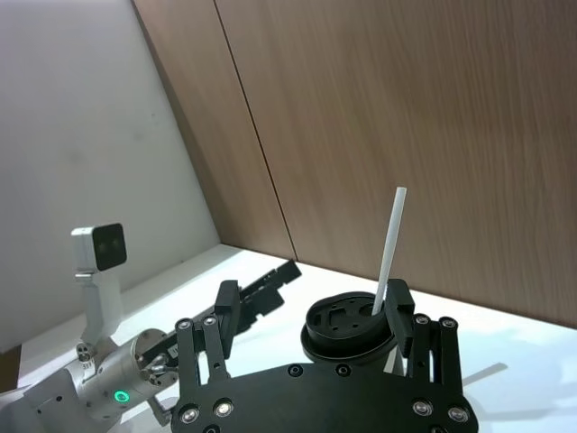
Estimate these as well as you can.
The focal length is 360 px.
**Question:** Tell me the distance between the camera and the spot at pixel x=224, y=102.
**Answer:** 681 millimeters

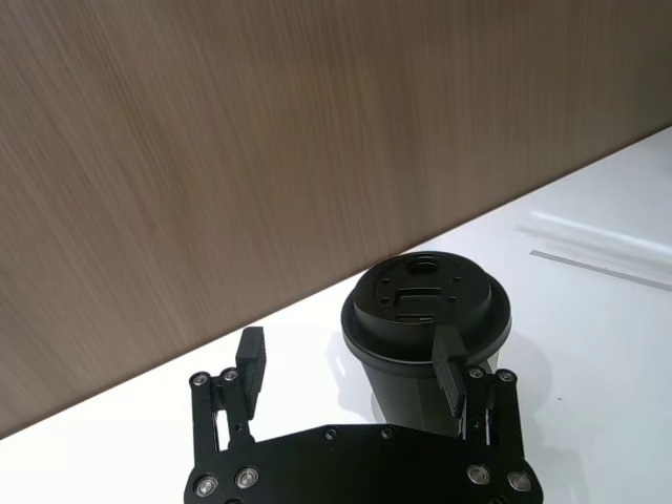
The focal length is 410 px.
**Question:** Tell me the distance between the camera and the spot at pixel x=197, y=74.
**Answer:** 301 millimeters

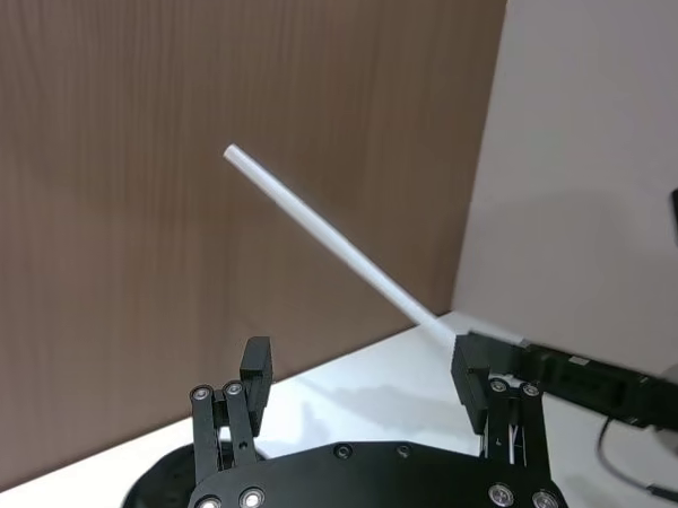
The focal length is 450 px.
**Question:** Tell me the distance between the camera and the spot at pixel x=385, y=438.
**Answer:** 415 millimeters

